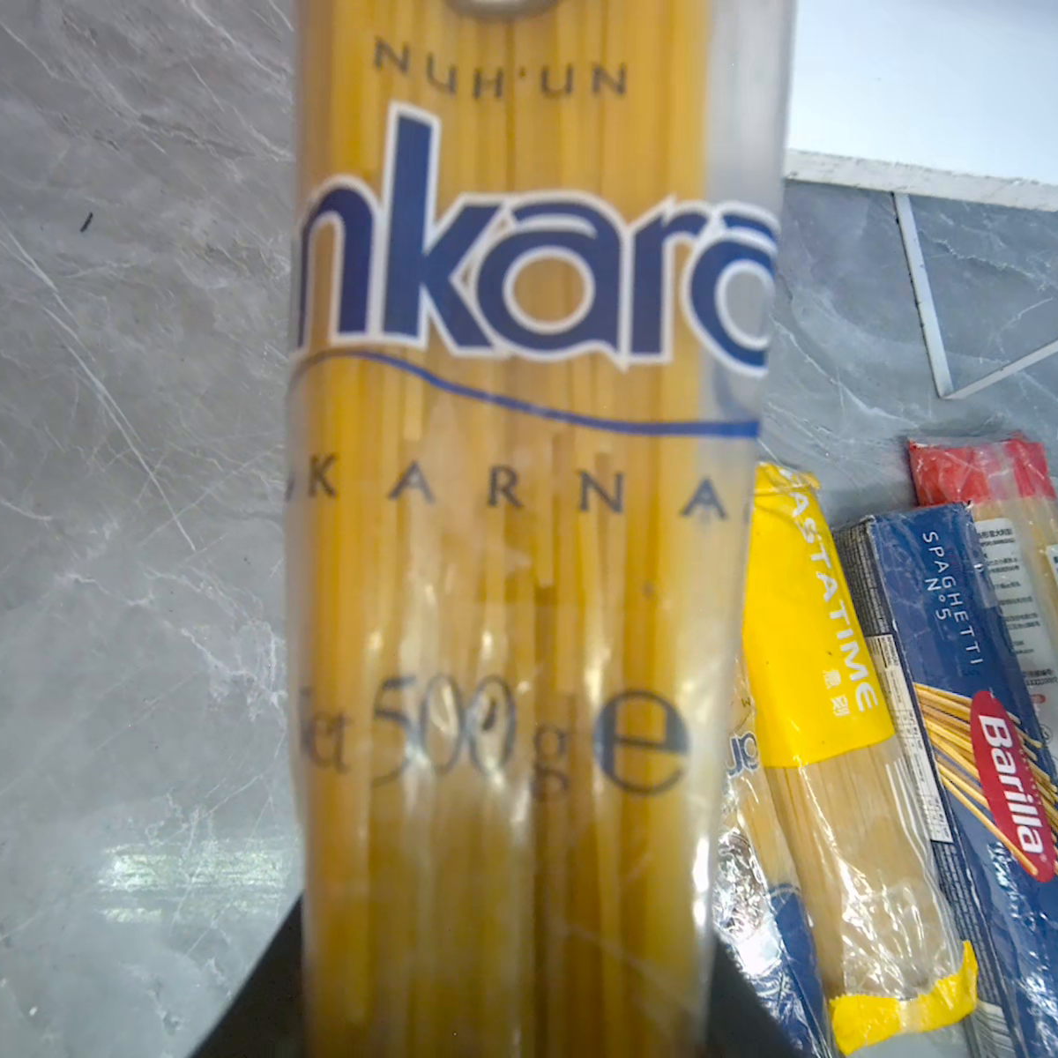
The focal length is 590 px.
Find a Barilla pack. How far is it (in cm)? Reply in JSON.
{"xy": [1011, 865], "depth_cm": 28.9}
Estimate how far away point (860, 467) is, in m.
0.378
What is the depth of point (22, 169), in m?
0.320
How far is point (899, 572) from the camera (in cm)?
32.4
